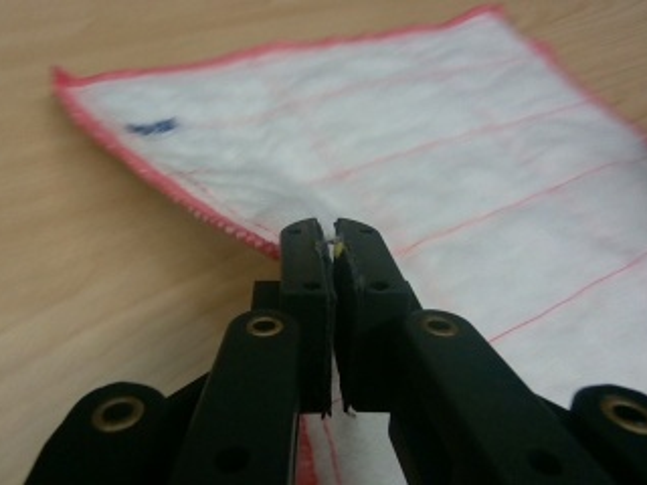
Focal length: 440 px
Depth reading at the spot at pixel 178,245?
[a] 154 millimeters
[b] 87 millimeters
[c] 275 millimeters
a
Depth reading at the spot at pixel 5,399?
[a] 114 millimeters
[b] 211 millimeters
[c] 62 millimeters
a
Depth reading at the spot at pixel 512,33?
[a] 132 millimeters
[b] 457 millimeters
[c] 302 millimeters
[d] 199 millimeters
c
Depth reading at the spot at pixel 409,213?
[a] 188 millimeters
[b] 283 millimeters
a
Depth reading at the spot at pixel 150,164?
[a] 83 millimeters
[b] 167 millimeters
[c] 41 millimeters
[d] 21 millimeters
b
Depth reading at the spot at pixel 290,160?
[a] 884 millimeters
[b] 190 millimeters
[c] 410 millimeters
[d] 1906 millimeters
b
I'd like the distance from the camera to the spot at pixel 205,33.
[a] 232 millimeters
[b] 425 millimeters
a
Please give distance of the spot at pixel 290,160 from the spot at pixel 205,33.
[a] 101 millimeters
[b] 163 millimeters
a
